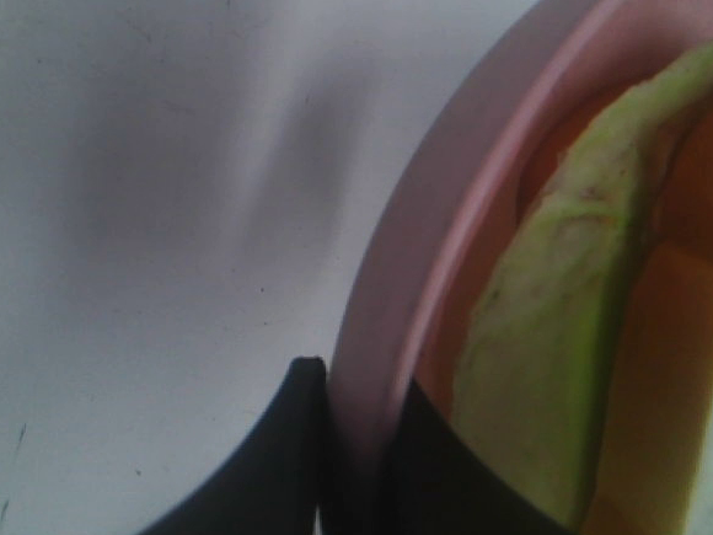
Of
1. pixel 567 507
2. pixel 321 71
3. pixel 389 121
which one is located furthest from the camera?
pixel 389 121

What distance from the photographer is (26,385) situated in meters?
0.19

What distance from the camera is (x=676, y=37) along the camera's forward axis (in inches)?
4.91

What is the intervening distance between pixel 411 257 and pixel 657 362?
0.06 metres

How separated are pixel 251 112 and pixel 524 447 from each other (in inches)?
5.78

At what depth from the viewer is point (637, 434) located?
11.6 centimetres

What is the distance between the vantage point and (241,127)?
215mm

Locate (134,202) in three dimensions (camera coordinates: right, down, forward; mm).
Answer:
(-72, -21, 197)

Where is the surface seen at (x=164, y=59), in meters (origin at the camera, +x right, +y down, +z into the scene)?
(-0.062, -0.067, 0.194)

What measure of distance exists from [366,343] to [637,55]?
0.270 ft

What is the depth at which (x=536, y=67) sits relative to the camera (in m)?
0.09

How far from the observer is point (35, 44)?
0.562 feet

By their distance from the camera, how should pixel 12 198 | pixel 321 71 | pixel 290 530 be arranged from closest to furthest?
1. pixel 290 530
2. pixel 12 198
3. pixel 321 71

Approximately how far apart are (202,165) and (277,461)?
0.484 feet

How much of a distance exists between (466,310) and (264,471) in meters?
0.06

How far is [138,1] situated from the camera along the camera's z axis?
0.19 m

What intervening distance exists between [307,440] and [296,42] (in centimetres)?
17.3

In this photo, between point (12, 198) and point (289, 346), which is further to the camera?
point (289, 346)

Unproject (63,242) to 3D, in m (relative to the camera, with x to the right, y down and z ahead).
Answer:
(-0.089, -0.008, 0.186)

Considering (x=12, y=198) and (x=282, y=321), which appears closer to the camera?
(x=12, y=198)

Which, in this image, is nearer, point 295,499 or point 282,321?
point 295,499

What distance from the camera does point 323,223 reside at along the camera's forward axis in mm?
244

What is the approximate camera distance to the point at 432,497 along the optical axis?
73 mm
